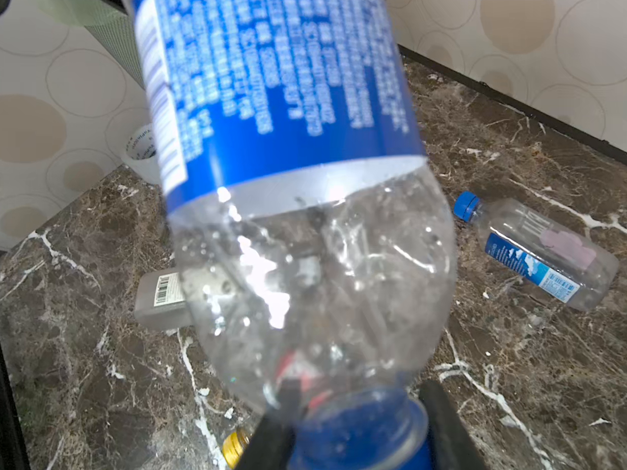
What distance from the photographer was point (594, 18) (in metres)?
0.332

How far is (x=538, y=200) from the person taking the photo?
38.3 cm

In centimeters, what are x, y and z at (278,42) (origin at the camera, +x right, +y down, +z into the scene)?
(-0.6, -3.3, 6.1)

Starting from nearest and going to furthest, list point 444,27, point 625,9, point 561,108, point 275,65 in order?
point 275,65
point 625,9
point 561,108
point 444,27

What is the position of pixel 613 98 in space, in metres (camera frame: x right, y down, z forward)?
(0.379, -0.162, 0.370)

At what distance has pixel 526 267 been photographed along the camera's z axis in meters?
0.320

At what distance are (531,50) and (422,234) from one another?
0.507m

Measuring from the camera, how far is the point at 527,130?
16.82 inches

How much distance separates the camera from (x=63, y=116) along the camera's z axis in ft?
1.955

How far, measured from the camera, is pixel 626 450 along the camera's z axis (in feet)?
0.887

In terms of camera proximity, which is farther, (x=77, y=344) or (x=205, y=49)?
(x=77, y=344)

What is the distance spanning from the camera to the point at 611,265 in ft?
0.922

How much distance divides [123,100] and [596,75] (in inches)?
28.68

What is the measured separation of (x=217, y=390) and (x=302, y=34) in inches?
16.02

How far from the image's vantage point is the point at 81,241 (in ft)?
1.873

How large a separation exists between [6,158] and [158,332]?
377 mm

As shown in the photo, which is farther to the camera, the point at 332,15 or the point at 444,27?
the point at 444,27

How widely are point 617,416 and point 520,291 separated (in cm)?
12.5

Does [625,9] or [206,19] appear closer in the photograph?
[206,19]

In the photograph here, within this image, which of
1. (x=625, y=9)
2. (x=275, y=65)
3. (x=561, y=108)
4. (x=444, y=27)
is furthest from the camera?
(x=444, y=27)

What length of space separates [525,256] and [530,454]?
0.164 m

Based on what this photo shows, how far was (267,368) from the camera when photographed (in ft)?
0.213

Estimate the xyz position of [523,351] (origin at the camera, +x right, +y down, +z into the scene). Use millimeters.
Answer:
(211, 108, 325)
